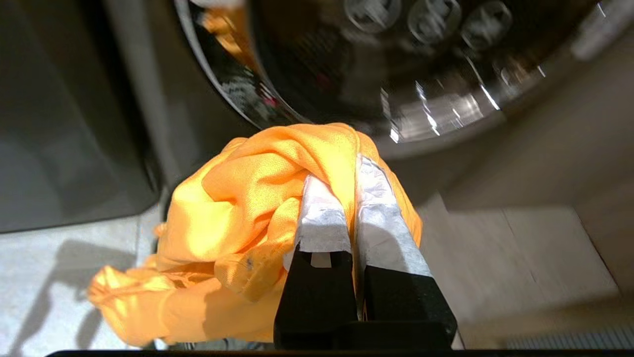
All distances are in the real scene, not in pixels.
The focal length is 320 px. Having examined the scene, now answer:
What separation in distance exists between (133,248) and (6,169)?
0.26m

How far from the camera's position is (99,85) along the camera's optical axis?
435 millimetres

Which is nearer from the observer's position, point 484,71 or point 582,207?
point 484,71

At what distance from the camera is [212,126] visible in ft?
1.56

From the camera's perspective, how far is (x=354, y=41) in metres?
0.38

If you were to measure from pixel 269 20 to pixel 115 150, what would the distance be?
0.37 metres

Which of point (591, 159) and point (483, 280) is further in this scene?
point (483, 280)

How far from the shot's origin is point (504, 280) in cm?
86.3

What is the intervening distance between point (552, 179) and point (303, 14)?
77.0 cm

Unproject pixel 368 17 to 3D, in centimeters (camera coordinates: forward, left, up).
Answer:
(35.2, -5.2, 17.8)

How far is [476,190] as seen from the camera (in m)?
0.81

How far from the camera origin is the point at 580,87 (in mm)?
524

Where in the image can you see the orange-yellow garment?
(237, 208)

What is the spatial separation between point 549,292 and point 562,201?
0.892 feet

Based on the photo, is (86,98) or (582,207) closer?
(86,98)

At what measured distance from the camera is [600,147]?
0.69 m

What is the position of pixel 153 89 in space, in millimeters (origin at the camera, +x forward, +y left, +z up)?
(404, 211, 114)

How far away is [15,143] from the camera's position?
1.470ft
